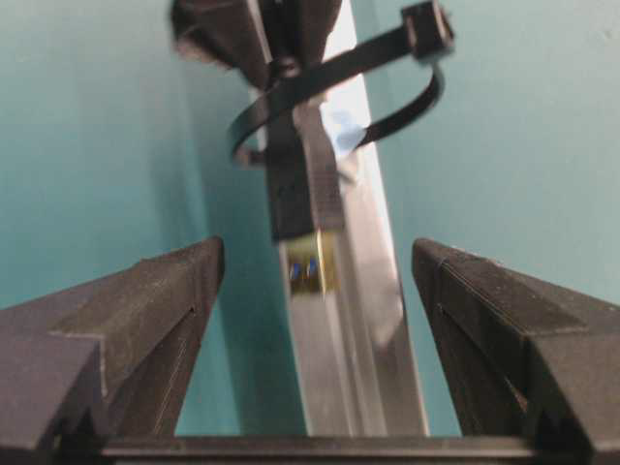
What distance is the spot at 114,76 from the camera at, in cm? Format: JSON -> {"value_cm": 18.7}
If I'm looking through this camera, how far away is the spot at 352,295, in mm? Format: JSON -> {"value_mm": 155}
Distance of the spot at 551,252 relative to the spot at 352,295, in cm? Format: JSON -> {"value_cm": 6.9}
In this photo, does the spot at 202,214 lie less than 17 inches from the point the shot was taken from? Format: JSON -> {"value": true}
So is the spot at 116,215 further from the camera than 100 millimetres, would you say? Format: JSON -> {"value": true}
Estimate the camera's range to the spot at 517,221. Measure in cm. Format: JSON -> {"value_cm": 18.4}
